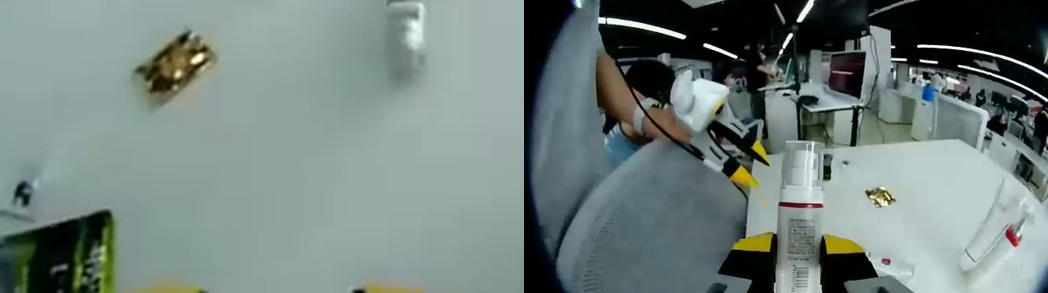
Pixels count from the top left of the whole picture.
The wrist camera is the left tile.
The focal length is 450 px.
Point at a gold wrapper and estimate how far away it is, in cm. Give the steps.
Location: (174, 66)
Endpoints: (146, 89), (203, 43)
Span in the image = sqrt((203 - 146)**2 + (89 - 43)**2) = 73 px
Real span ~ 6.2 cm
Depth = focal length * real span / span in the image = 450 * 6.2 / 73 = 38.2 cm
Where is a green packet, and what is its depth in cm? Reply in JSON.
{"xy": [38, 289], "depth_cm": 26.7}
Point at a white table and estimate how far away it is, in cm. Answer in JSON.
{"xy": [275, 134], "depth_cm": 28.6}
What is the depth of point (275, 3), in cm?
37.5
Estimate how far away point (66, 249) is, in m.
0.281
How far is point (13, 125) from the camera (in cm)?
41.2
